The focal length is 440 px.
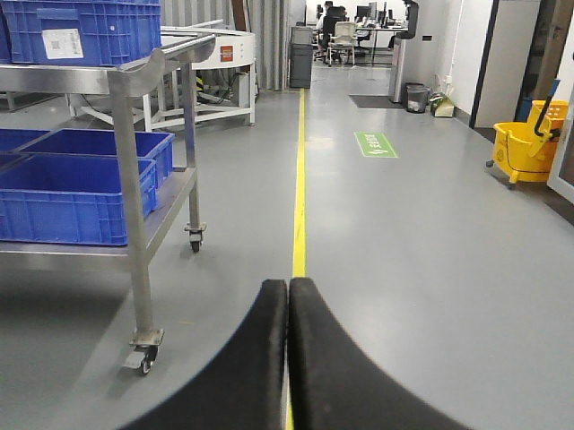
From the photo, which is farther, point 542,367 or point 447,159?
point 447,159

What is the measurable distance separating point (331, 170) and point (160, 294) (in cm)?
171.6

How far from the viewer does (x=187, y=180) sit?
5.844ft

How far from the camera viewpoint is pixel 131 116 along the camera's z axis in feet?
3.60

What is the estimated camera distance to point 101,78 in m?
1.02

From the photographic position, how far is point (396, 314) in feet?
5.40

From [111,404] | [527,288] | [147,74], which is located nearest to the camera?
[147,74]

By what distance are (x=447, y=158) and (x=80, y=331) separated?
289.6 centimetres

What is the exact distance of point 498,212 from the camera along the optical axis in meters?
2.55

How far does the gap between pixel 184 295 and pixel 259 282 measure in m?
0.30

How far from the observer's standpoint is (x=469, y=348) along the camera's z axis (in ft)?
4.89

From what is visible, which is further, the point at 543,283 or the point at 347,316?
the point at 543,283

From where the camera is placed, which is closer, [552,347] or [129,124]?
[129,124]

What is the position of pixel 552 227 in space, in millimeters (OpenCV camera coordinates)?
(1435, 143, 2398)

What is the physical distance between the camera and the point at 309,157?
337.6cm

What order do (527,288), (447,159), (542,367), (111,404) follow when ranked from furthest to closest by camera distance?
(447,159) → (527,288) → (542,367) → (111,404)

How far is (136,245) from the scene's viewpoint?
1.22 m

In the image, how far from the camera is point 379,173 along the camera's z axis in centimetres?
310.0

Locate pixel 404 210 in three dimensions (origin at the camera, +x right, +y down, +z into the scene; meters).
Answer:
(0.672, 0.060, 2.527)

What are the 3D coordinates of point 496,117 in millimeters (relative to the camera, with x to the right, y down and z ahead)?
(2087, -824, 4422)

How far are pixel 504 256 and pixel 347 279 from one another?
79.8 cm

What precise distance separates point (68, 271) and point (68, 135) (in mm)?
557

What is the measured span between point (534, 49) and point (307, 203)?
307.9 cm
